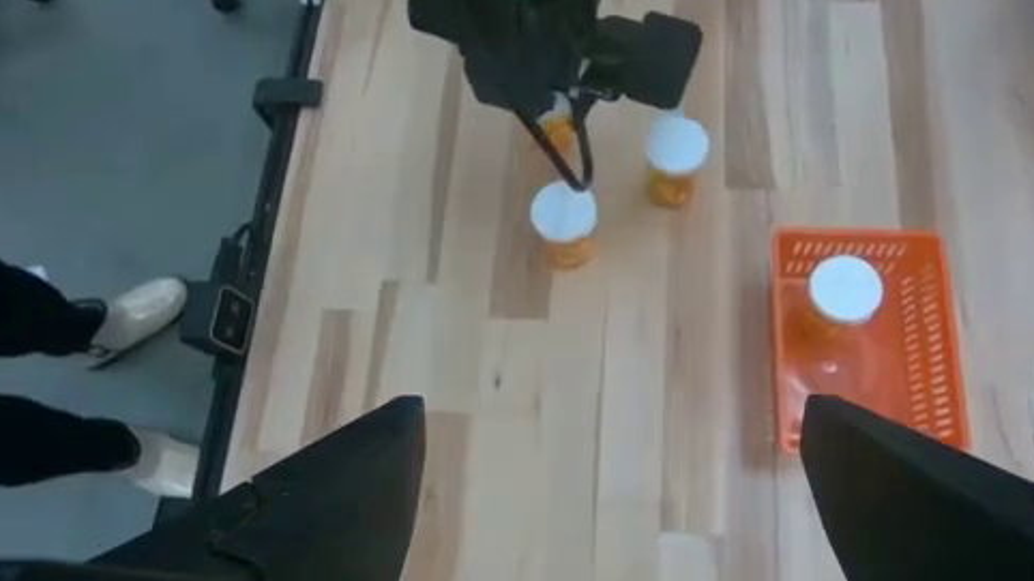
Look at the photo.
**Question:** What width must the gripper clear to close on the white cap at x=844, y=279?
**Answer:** Maybe 1.8 inches.

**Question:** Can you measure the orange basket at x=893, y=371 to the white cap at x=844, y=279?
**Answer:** It comes to 3.7 inches.

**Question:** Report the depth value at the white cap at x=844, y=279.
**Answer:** Maybe 17.5 inches.

